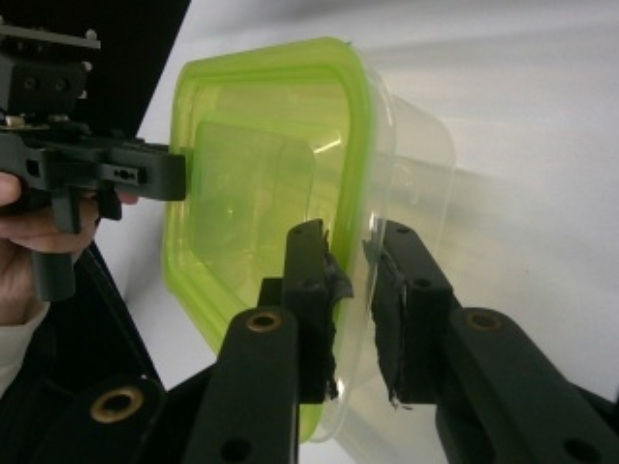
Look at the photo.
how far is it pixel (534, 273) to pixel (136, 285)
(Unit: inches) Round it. 13
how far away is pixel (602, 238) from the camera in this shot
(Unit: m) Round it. 0.12
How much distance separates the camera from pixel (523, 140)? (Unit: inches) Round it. 6
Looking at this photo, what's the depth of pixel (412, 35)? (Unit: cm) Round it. 19
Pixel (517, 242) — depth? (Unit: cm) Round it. 13
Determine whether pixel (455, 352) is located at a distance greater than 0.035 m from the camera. yes
